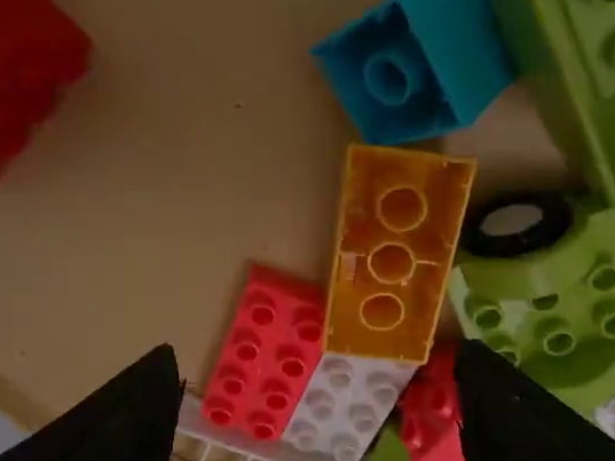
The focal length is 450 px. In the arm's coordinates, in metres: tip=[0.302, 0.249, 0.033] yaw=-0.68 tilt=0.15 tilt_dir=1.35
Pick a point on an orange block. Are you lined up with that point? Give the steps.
Orange block: at (404, 196)
Going straight down, the gripper lands at: (326, 287)
Error right in the image ≈ 0.020 m
Error up in the image ≈ 0.028 m
Image right, in the arm's axes = (cos(yaw), sin(yaw)) = (cos(-0.68), sin(-0.68)) = (0.778, -0.629)
Image up, in the arm's axes = (-sin(yaw), cos(yaw)) = (0.629, 0.778)
Move = error right · image right + error up · image up = 0.020 · (0.778, -0.629) + 0.028 · (0.629, 0.778) = (0.033, 0.009) m
Goal = tip + move = (0.302, 0.249) + (0.033, 0.009) = (0.335, 0.258) m
Length of the move = √(0.033² + 0.009²) = 0.034 m
Lined up (within 0.02 m)? 0.034 ≥ 0.02, so no
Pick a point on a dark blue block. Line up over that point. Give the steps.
Dark blue block: at (417, 69)
Going straight down, the gripper lands at: (326, 287)
Error right in the image ≈ 0.021 m
Error up in the image ≈ 0.060 m
Image right, in the arm's axes = (cos(yaw), sin(yaw)) = (cos(-0.68), sin(-0.68)) = (0.778, -0.629)
Image up, in the arm's axes = (-sin(yaw), cos(yaw)) = (0.629, 0.778)
Move = error right · image right + error up · image up = 0.021 · (0.778, -0.629) + 0.060 · (0.629, 0.778) = (0.054, 0.033) m
Goal = tip + move = (0.302, 0.249) + (0.054, 0.033) = (0.356, 0.282) m
Length of the move = √(0.054² + 0.033²) = 0.063 m
Already lined up (within 0.02 m)? 0.063 ≥ 0.02, so no
